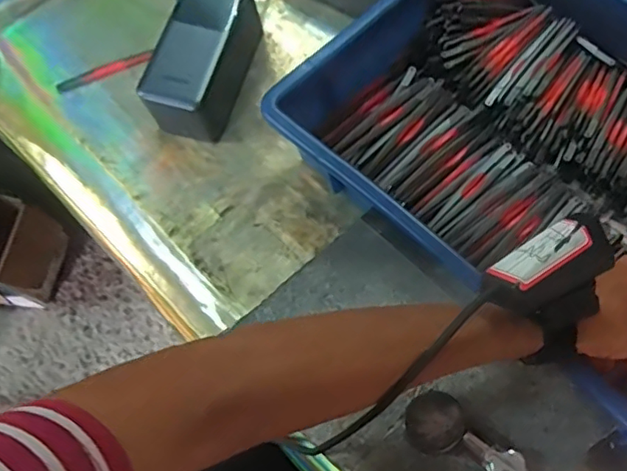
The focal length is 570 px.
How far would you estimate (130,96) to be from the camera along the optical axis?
55.1cm

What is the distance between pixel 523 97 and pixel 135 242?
0.340 meters

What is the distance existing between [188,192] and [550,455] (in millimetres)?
349

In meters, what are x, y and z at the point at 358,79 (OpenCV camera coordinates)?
(0.043, -0.128, 0.499)

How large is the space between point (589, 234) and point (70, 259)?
3.279 ft

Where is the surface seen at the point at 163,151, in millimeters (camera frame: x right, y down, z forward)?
(-116, -66, 529)

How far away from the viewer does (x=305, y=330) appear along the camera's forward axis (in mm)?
276

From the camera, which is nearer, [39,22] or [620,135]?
[620,135]

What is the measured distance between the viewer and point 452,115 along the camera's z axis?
0.469 m

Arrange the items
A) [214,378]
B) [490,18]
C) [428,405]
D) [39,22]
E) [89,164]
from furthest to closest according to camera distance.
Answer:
[39,22] > [89,164] > [490,18] > [428,405] > [214,378]

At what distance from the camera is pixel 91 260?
1.107 meters

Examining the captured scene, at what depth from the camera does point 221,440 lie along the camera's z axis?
253 millimetres

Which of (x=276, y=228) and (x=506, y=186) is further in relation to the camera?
(x=276, y=228)

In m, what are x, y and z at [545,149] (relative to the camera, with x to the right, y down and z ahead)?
(0.189, -0.070, 0.442)

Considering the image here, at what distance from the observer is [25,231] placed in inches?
37.86

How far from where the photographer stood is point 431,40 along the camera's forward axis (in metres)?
0.494

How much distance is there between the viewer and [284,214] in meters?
0.491

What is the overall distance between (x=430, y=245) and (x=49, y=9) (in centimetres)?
43.1

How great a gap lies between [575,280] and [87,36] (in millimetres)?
500

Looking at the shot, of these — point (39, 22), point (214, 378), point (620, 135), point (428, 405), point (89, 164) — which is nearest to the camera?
point (214, 378)

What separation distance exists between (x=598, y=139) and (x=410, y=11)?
0.622 feet

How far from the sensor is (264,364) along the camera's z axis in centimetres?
25.9

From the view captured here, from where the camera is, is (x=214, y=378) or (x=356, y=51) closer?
(x=214, y=378)
